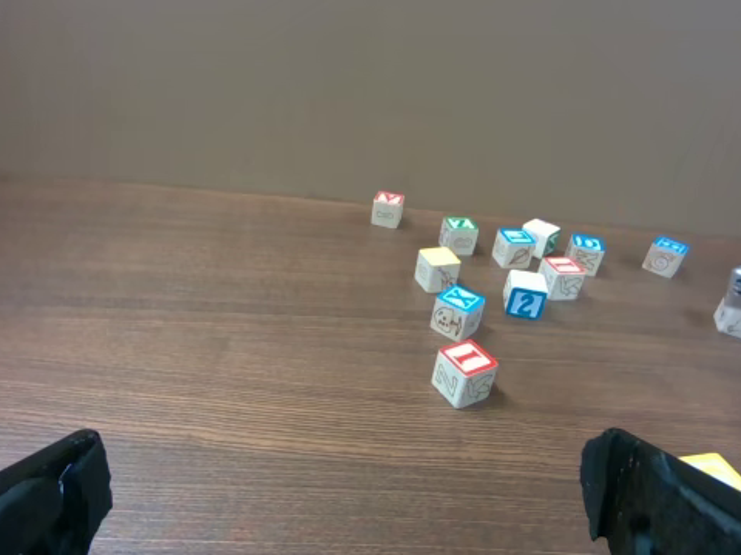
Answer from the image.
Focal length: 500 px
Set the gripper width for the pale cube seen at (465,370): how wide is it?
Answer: 1.8 inches
